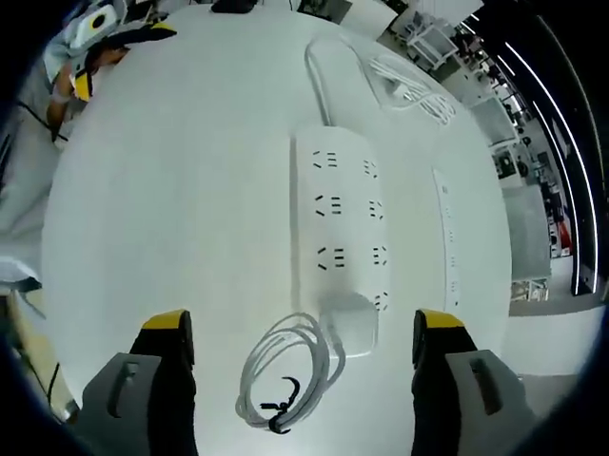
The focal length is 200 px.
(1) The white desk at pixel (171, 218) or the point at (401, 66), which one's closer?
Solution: I'd say the white desk at pixel (171, 218).
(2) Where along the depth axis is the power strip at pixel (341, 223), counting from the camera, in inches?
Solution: 6.6 inches from the camera.
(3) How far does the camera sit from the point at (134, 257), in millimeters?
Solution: 130 millimeters, roughly.
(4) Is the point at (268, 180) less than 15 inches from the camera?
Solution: Yes
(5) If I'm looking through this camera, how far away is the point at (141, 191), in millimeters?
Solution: The depth is 141 millimeters.
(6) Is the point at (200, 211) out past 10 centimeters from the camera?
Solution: Yes
